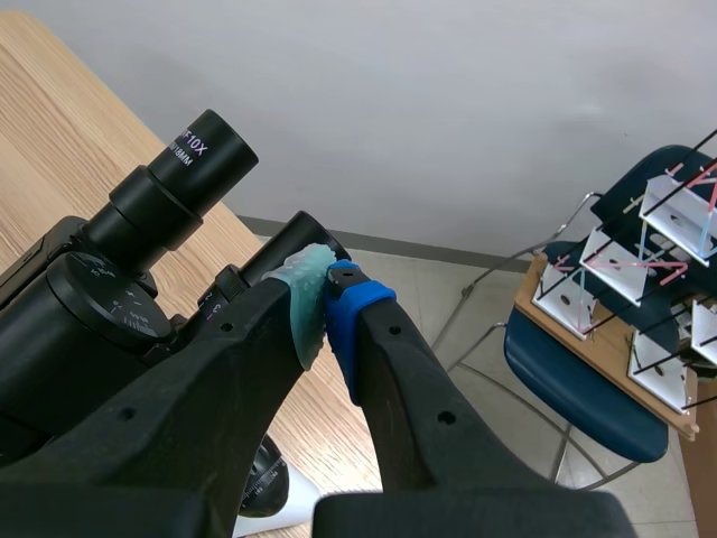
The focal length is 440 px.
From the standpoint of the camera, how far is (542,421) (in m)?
1.489

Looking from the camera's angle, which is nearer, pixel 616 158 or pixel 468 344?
pixel 616 158

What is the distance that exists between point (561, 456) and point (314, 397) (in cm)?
124.7

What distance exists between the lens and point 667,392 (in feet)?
3.484

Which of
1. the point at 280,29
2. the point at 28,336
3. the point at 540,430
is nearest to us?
the point at 28,336

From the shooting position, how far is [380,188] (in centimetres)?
139.4

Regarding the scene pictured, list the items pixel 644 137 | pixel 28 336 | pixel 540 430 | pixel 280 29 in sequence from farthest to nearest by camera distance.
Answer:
pixel 540 430
pixel 644 137
pixel 280 29
pixel 28 336

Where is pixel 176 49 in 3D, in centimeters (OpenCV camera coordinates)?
(-42.4, -48.7, 97.3)

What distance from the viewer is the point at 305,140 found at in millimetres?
1215

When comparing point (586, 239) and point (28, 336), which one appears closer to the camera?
point (28, 336)

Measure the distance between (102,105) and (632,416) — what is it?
4.129 feet

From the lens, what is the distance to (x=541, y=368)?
1.035 metres

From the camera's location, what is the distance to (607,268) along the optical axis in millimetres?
978

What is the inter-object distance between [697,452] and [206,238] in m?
1.896

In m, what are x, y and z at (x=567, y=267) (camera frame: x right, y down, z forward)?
(0.532, 0.002, 1.150)

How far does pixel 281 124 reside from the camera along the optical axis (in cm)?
116.5

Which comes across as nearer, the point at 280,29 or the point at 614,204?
the point at 280,29

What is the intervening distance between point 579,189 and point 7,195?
1400mm

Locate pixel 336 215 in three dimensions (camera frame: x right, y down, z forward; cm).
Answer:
(-10.0, -17.6, 152.3)

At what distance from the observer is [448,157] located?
1.268 metres

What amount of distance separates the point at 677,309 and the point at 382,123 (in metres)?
0.938

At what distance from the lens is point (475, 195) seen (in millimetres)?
1409

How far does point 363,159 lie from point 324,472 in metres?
0.974
